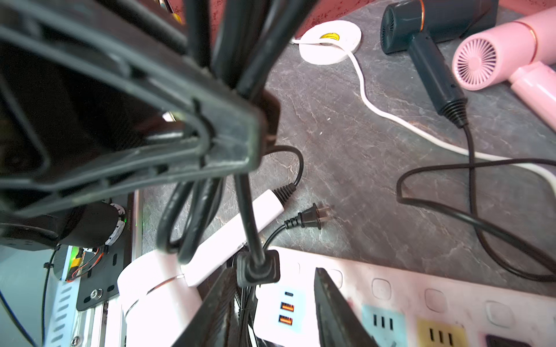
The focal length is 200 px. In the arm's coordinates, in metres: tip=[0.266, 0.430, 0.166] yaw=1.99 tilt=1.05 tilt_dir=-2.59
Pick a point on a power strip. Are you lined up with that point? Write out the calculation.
Power strip: pixel (412, 308)
Spot straight below the gripper: (275, 281)
Offset right in the image: about 0.093 m
Offset up in the image: about -0.012 m
Image right, in the arm's axes = (cos(yaw), sin(yaw)) = (cos(1.99), sin(1.99)) = (-0.407, 0.913)
Image up, in the arm's axes = (-sin(yaw), cos(yaw)) = (-0.913, -0.407)
Move = offset right * image right + offset up * image up = 0.093 * (-0.407, 0.913) + (-0.012) * (-0.913, -0.407) = (-0.027, 0.090) m
New position = tip + move = (0.266, 0.430) + (-0.027, 0.090) = (0.239, 0.520) m
Length of the move = sqrt((-0.027)^2 + 0.090^2) = 0.094 m
Lined up (within 0.02 m)? 0.094 >= 0.02, so no
